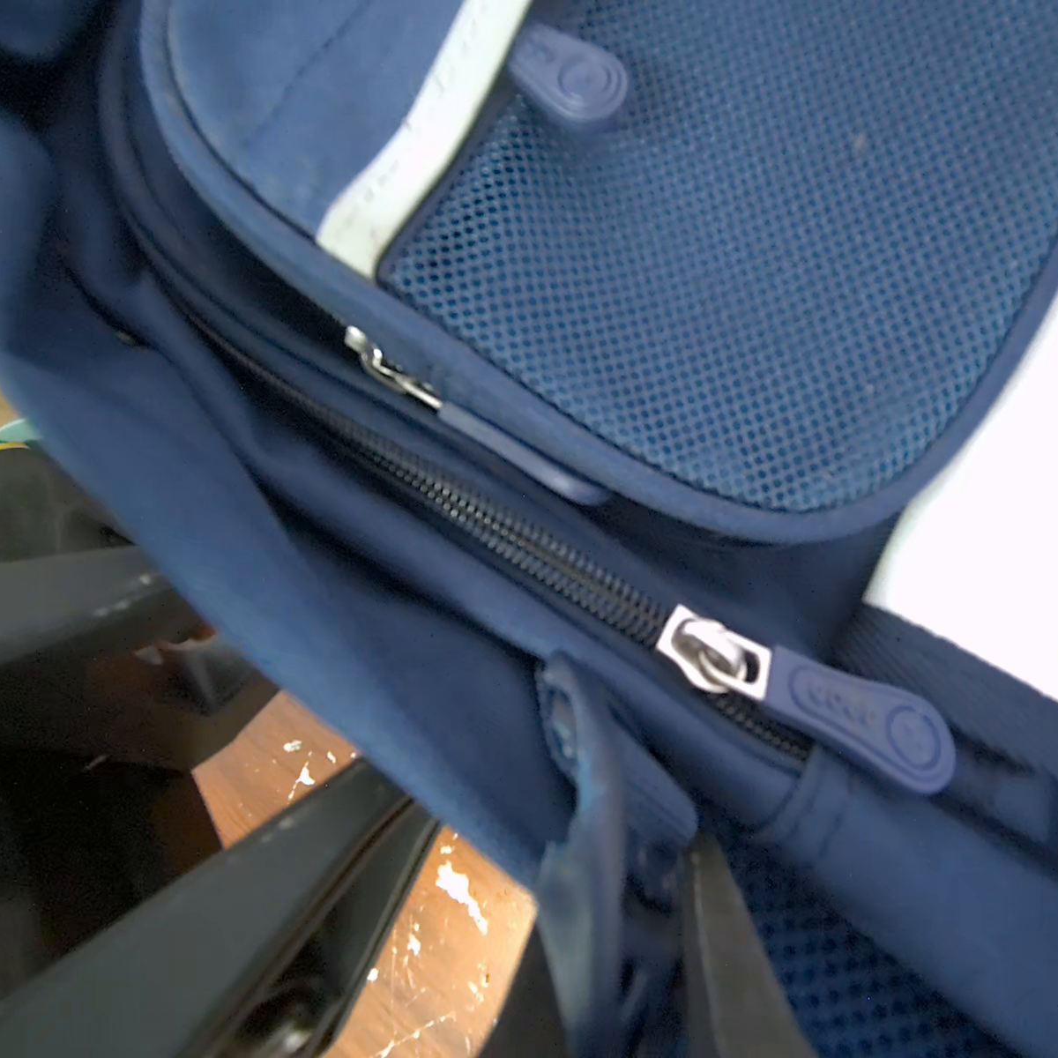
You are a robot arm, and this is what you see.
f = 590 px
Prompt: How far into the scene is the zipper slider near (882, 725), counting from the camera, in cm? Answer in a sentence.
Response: The distance from the camera to the zipper slider near (882, 725) is 9.8 cm.

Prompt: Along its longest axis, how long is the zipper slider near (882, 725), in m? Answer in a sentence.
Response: Judging from the image, the zipper slider near (882, 725) is about 0.051 m long.

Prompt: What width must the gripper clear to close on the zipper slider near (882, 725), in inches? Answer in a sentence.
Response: A gripper closing on the zipper slider near (882, 725) needs an opening of about 0.4 in.

